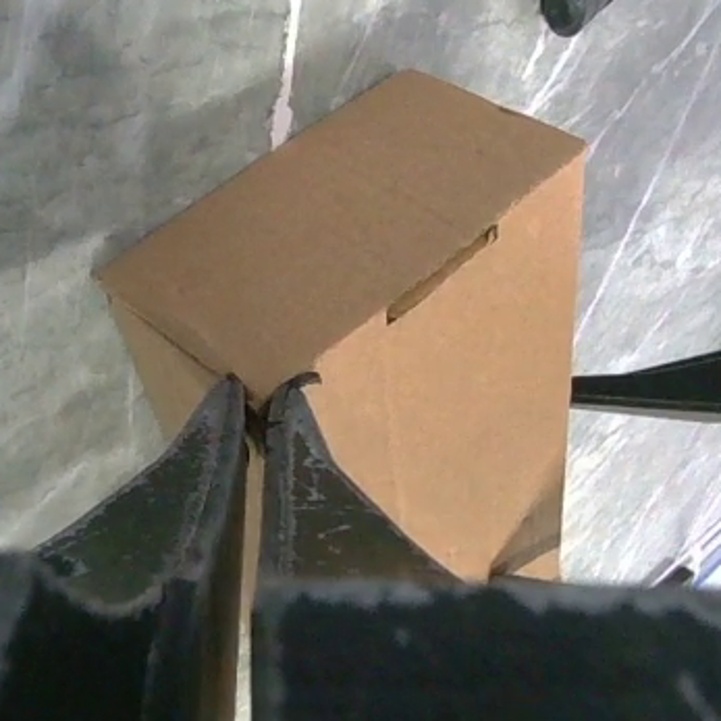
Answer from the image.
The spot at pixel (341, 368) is 5.0 cm above the table.
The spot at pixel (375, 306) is 4.9 cm above the table.
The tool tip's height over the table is 4.7 cm.
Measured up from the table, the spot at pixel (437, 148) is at 2.9 cm.
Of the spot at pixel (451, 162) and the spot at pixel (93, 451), the spot at pixel (451, 162) is higher.
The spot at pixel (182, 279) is 1.6 cm above the table.
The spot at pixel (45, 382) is 0.0 cm above the table.
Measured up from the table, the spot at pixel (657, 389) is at 6.3 cm.
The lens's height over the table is 13.5 cm.
